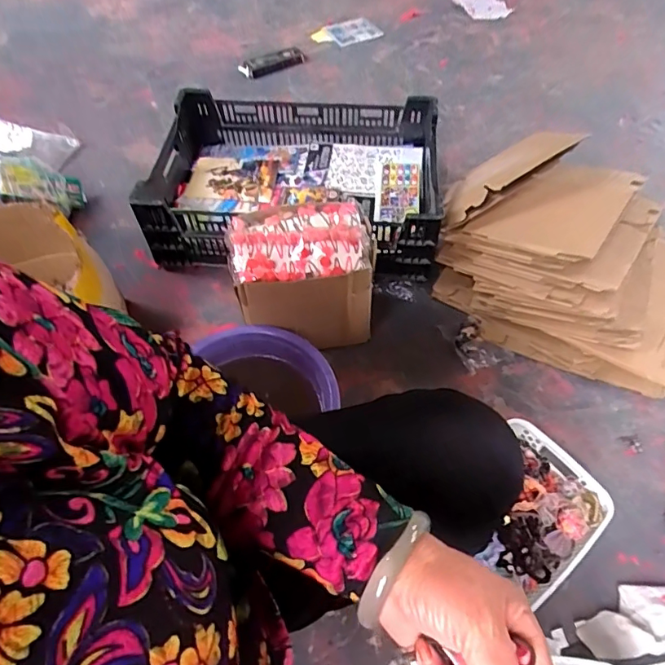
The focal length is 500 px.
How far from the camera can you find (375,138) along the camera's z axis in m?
1.20

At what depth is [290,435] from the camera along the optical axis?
336mm

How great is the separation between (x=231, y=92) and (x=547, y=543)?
1539 mm

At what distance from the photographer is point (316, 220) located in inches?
34.02

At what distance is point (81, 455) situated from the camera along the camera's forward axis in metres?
0.19

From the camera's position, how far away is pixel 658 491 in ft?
2.74

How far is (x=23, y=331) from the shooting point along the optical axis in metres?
0.21

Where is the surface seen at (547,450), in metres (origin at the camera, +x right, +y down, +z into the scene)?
(0.335, 0.184, 0.774)

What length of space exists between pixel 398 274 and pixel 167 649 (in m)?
0.89

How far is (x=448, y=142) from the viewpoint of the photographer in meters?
1.32

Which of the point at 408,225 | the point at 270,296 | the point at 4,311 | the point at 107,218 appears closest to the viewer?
the point at 4,311

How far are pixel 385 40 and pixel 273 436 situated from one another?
1604 mm

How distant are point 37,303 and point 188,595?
0.510 ft

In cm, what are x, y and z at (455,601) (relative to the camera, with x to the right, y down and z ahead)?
(6.6, 14.4, 26.5)

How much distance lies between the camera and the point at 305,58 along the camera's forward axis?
1.52m

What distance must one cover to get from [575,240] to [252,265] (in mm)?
630

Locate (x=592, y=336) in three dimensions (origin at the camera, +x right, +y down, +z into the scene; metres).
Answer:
(0.468, 0.007, 0.891)

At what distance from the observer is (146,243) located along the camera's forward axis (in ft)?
3.54

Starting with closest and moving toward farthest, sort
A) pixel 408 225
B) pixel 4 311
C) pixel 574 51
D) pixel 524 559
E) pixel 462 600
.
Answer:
pixel 4 311
pixel 462 600
pixel 524 559
pixel 408 225
pixel 574 51

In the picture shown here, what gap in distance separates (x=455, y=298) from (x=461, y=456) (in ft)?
2.17

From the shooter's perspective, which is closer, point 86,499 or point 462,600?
point 86,499

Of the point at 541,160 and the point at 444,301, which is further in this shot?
the point at 444,301

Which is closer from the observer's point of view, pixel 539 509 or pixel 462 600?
pixel 462 600
